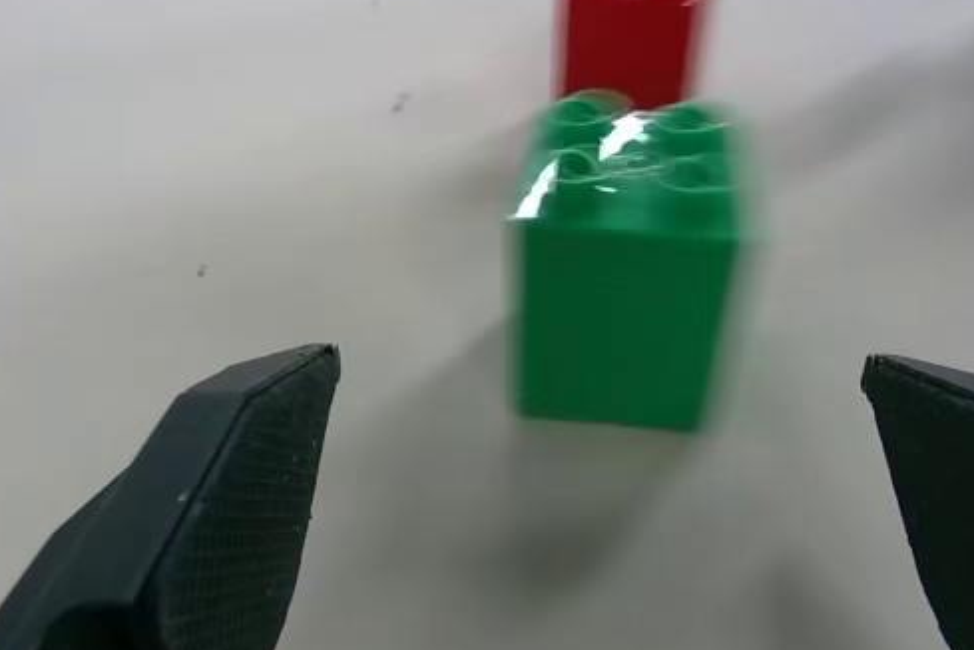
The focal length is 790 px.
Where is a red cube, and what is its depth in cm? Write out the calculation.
Position in the image: (636, 12)
Opposite edges: (558, 2), (699, 24)
Size in the image = sqrt((699 - 558)**2 + (24 - 2)**2) = 143 px
Physical size ~ 3.3 cm
Depth = focal length * physical size / size in the image = 790 * 3.3 / 143 = 18.2 cm
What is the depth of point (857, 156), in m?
0.189
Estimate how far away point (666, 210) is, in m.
0.109
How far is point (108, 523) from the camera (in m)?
0.060
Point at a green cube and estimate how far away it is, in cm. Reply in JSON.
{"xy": [628, 260], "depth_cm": 10.9}
